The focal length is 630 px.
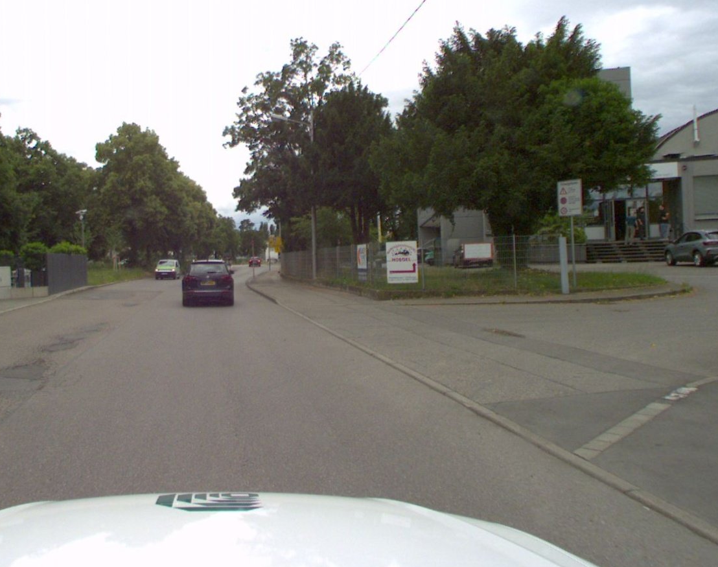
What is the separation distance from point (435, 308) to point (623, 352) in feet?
24.6

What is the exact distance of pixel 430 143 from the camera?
21328 mm

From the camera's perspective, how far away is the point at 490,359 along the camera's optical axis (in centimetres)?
951

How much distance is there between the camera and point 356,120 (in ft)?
98.4

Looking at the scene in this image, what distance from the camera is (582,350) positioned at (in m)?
10.2

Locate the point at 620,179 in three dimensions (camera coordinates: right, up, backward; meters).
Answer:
(7.22, 3.04, -20.79)

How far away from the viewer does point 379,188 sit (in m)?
23.3

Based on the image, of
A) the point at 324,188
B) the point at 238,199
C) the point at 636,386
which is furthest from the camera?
the point at 238,199

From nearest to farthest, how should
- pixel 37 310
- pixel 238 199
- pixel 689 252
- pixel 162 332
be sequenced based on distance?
pixel 162 332 → pixel 37 310 → pixel 689 252 → pixel 238 199

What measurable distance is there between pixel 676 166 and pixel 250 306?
2728 cm

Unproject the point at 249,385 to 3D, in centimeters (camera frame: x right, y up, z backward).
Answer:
(-137, -122, -757)

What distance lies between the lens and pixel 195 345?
36.9ft

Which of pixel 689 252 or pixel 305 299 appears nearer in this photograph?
pixel 305 299

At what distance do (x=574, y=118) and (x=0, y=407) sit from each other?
1865 centimetres

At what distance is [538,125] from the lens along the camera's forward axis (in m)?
20.7

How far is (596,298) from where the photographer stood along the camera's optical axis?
710 inches

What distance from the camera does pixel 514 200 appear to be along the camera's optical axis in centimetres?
2059

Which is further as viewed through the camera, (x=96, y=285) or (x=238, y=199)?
(x=238, y=199)

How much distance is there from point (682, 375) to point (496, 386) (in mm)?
2017

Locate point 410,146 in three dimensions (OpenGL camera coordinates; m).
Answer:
(1.44, 4.44, -21.46)

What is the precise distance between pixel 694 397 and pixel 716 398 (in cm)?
16

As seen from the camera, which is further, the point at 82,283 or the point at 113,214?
the point at 113,214

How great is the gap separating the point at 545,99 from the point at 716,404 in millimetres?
16656
